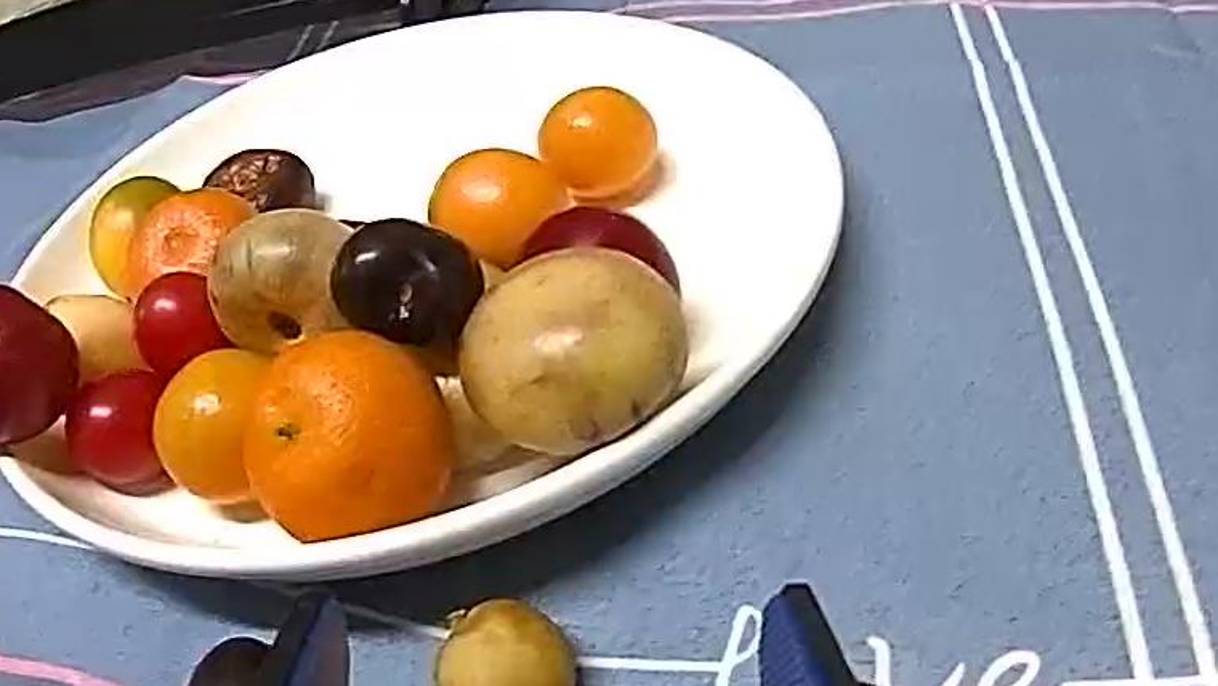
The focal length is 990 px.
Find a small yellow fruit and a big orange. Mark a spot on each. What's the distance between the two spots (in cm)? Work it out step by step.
Small yellow fruit: pixel (507, 672), depth ≈ 17.3 cm
Big orange: pixel (346, 439), depth ≈ 18.2 cm
Offset across the image ≈ 5.2 cm
Depth offset = 18.2 - 17.3 = 0.9 cm
Total distance = √(offset across the image² + depth offset²) = √(5.2² + 0.9²) = 5.3 cm
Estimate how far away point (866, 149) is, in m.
0.292
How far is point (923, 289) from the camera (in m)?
0.244
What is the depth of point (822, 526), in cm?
20.0
